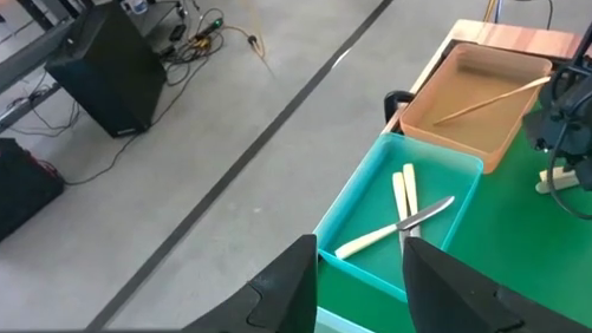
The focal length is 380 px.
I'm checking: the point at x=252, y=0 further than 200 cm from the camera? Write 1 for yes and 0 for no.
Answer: 1
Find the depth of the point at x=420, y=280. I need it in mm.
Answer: The point at x=420, y=280 sits 88 mm from the camera.
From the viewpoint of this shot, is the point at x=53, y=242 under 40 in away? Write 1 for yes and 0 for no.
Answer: 0
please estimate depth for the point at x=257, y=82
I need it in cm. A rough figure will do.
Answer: The distance between the lens and the point at x=257, y=82 is 248 cm.
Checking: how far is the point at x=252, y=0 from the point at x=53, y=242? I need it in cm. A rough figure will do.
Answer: The distance separating the point at x=252, y=0 and the point at x=53, y=242 is roughly 223 cm.
